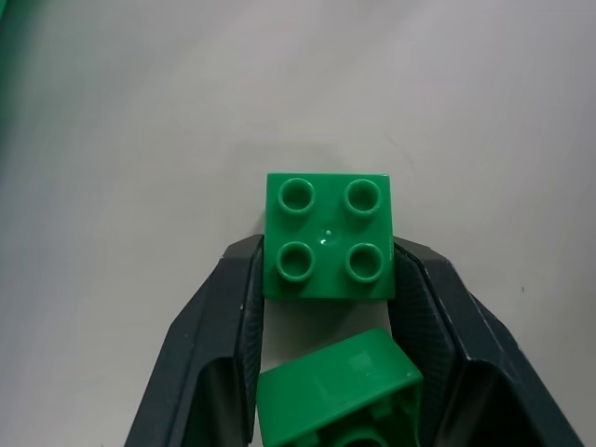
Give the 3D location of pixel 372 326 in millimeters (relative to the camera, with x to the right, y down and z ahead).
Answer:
(20, 27, 98)

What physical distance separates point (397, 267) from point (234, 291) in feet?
0.13

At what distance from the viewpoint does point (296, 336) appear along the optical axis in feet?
0.32

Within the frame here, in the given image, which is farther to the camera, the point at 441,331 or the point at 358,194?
the point at 358,194

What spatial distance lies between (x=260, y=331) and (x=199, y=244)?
33 mm

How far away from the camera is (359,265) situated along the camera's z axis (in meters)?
0.09

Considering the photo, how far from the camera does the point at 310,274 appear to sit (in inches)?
3.40

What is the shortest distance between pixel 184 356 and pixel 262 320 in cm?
2.8

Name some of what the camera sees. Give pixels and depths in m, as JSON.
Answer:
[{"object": "green four-studded block", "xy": [328, 232], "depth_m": 0.090}]

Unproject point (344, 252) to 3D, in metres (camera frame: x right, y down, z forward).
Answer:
(0.011, 0.007, 0.089)

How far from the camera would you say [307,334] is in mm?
98

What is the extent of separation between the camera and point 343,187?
0.09 meters

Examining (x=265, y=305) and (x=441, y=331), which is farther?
(x=265, y=305)

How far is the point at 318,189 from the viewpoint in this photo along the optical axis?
0.305ft

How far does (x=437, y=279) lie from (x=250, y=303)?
0.04m

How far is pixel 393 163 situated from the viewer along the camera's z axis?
0.11 metres

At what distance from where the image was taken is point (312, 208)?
92 mm

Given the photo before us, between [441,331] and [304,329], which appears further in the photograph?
[304,329]
